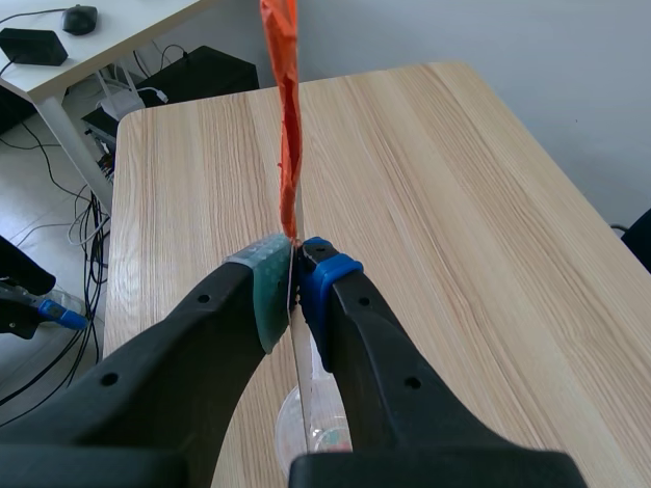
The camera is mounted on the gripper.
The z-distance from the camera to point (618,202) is 100.7 cm.
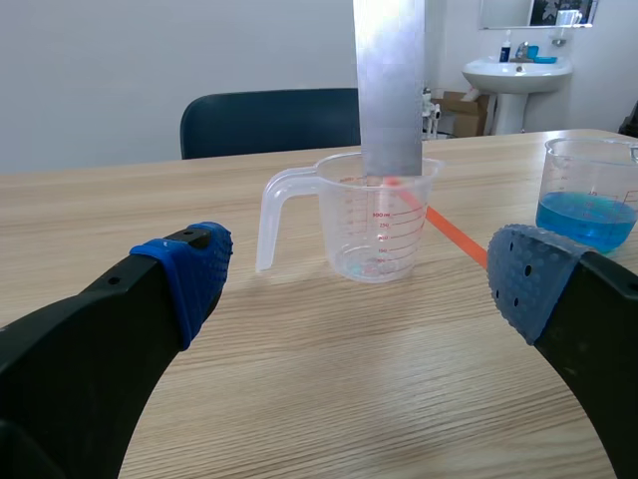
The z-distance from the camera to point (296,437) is 19.7 cm.
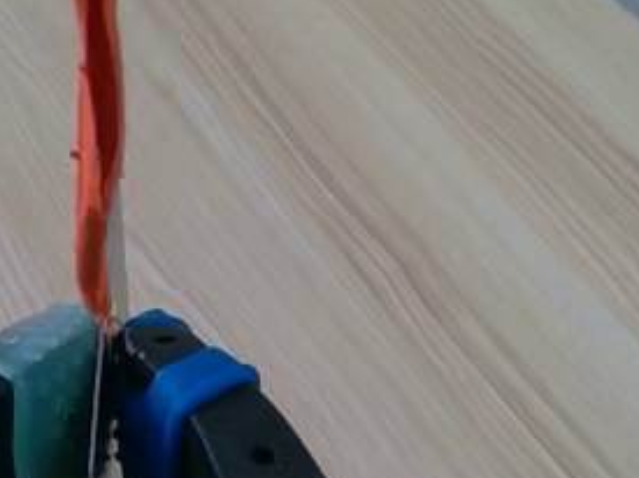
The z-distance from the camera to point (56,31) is 46.3 cm.
